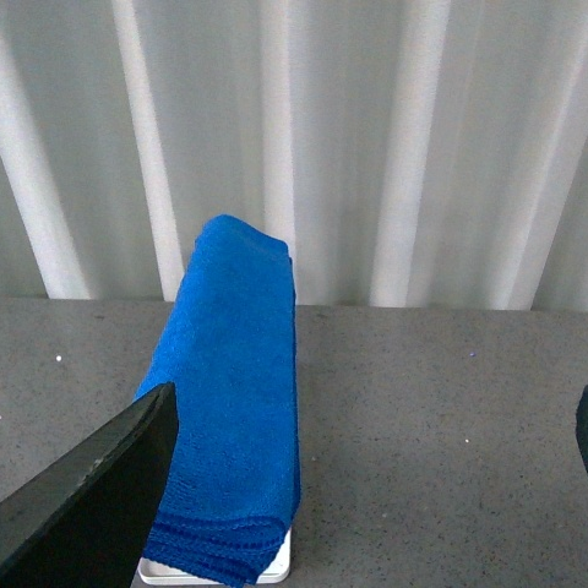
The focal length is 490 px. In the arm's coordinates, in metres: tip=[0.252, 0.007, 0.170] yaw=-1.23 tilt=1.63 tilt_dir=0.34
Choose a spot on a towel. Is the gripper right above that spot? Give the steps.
Towel: at (232, 406)
Spot straight below the gripper: below the image
Error right in the image ≈ -0.062 m
Error up in the image ≈ 0.156 m
Image right, in the arm's axes = (cos(yaw), sin(yaw)) = (cos(-1.23), sin(-1.23)) = (0.334, -0.942)
Image up, in the arm's axes = (-sin(yaw), cos(yaw)) = (0.942, 0.334)
Move = error right × image right + error up × image up = -0.062 × (0.334, -0.942) + 0.156 × (0.942, 0.334) = (0.126, 0.111) m
New position = tip + move = (0.252, 0.007) + (0.126, 0.111) = (0.378, 0.118) m
Distance to move = √(0.126² + 0.111²) = 0.168 m
Lined up (within 0.02 m)? 0.168 ≥ 0.02, so no
